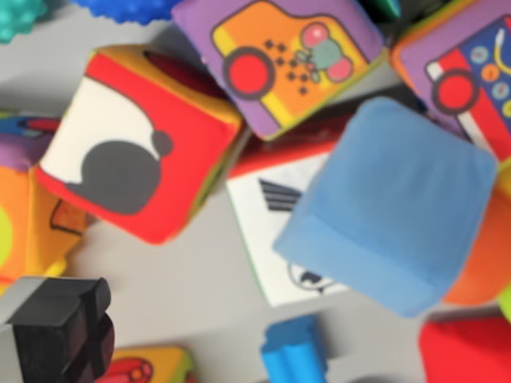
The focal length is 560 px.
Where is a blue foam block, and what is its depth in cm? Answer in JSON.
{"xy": [387, 221], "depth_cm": 24.4}
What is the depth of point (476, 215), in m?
0.254
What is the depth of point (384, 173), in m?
0.249
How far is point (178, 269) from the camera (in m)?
0.387
